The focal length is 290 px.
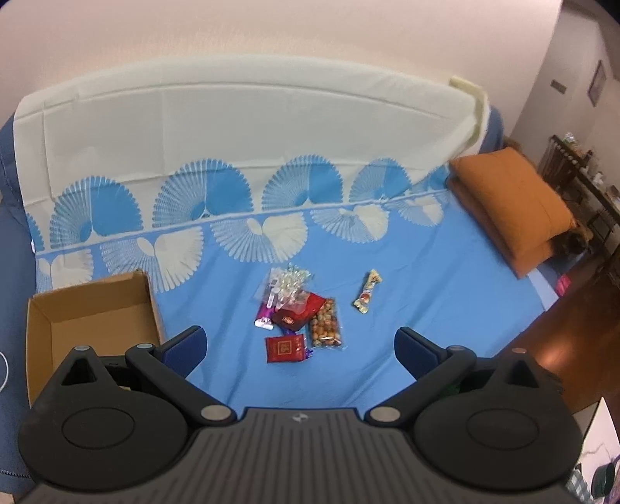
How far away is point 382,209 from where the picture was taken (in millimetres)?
935

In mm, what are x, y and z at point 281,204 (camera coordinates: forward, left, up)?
(814, 59, 158)

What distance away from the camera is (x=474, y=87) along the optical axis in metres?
0.908

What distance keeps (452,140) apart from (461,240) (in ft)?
1.393

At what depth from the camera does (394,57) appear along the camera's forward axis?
0.812m

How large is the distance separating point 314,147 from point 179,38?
19.78 inches

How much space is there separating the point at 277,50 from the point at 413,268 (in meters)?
0.759

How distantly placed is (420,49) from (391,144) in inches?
17.25

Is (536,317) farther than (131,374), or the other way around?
(536,317)

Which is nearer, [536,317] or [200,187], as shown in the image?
[200,187]

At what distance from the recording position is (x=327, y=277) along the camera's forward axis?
73.1cm

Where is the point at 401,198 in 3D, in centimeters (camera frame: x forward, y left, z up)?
(100.3, -36.3, 22.5)

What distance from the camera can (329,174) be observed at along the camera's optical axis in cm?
84.7

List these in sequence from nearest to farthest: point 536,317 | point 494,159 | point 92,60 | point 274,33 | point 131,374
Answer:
point 131,374, point 92,60, point 274,33, point 536,317, point 494,159

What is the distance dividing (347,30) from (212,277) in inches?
33.19

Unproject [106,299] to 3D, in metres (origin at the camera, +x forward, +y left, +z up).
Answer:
(0.492, 0.405, -0.082)

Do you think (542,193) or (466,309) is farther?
(542,193)

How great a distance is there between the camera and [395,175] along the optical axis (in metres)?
0.959

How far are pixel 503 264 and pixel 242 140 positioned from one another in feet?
3.257

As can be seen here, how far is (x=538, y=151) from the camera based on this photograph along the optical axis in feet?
4.630

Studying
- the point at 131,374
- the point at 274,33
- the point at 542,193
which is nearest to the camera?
the point at 131,374

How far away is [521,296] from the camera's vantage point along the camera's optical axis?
2.686 feet

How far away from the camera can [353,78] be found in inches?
27.74
